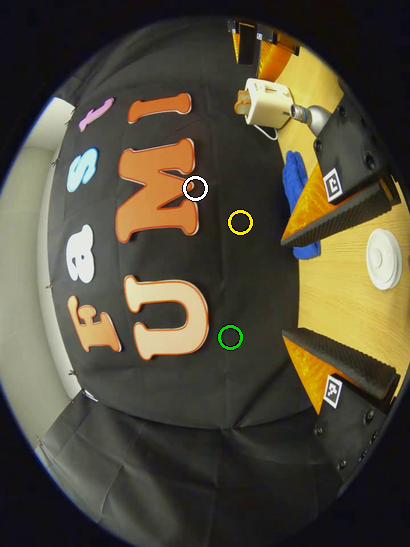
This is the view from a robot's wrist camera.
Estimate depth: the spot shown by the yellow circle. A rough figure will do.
I'd say 57 cm.

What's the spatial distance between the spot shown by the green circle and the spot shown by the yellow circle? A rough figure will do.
The distance is about 39 cm.

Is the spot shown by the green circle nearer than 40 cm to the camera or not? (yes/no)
no

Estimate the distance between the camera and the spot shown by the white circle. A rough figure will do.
Looks like 54 cm.

